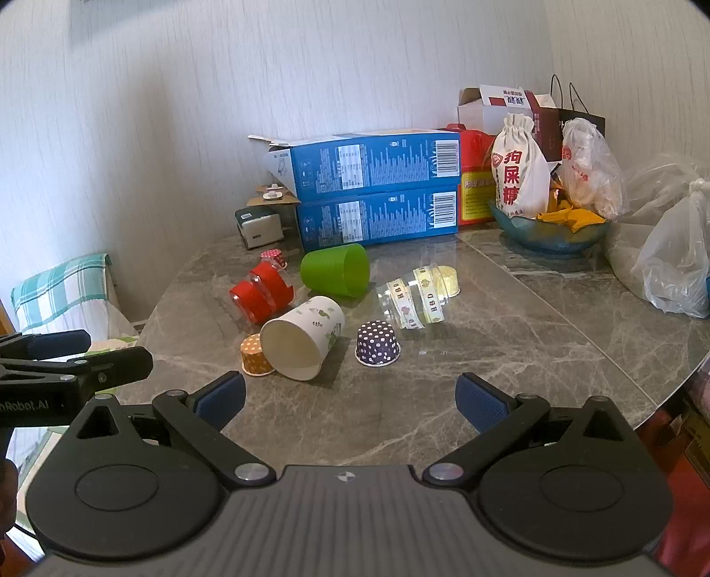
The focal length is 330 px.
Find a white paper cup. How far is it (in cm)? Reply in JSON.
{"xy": [297, 341], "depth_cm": 31.0}
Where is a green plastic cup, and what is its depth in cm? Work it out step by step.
Position in the image: (338, 269)
Edges: (300, 270), (369, 270)
Size in the image = 369 - 300 = 69 px
True size ≈ 9.8 cm
Distance from the camera = focal length × true size / size in the image = 330 × 9.8 / 69 = 46.9 cm
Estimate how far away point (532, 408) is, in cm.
7.9
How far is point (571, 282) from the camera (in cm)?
41.9
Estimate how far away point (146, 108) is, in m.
0.609
